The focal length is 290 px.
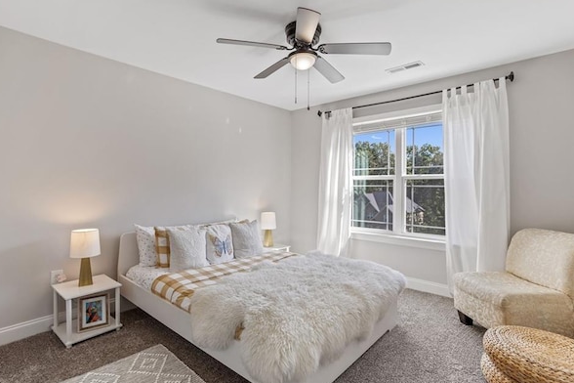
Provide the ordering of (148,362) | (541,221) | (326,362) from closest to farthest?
1. (326,362)
2. (148,362)
3. (541,221)

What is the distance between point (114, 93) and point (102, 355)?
2.41 metres

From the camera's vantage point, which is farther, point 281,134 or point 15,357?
point 281,134

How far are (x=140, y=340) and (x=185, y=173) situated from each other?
6.09 ft

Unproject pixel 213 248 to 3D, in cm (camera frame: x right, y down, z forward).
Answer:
(-80, 62, 313)

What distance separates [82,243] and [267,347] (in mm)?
1928

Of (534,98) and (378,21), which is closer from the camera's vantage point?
(378,21)

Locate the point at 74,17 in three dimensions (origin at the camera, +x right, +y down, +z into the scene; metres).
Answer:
(-1.64, -1.34, 2.22)

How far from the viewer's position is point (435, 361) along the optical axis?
7.30 feet

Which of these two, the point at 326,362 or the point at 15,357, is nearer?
the point at 326,362

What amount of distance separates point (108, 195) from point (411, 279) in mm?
3707

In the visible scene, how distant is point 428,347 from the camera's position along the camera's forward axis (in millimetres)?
2411

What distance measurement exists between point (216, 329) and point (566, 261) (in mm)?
2770

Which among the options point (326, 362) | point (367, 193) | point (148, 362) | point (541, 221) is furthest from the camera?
point (367, 193)

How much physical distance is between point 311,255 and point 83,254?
2.09m

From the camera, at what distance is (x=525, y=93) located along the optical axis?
3.01m

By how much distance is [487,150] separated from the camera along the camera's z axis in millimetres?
3135

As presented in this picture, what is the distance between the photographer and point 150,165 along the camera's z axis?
3.25 meters

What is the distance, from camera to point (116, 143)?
298 cm

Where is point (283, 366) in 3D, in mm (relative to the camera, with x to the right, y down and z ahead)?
(-19, 887, 1472)

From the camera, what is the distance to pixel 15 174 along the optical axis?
2.40 metres

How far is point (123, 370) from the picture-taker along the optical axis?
2046 mm

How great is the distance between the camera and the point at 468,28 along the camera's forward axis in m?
2.40
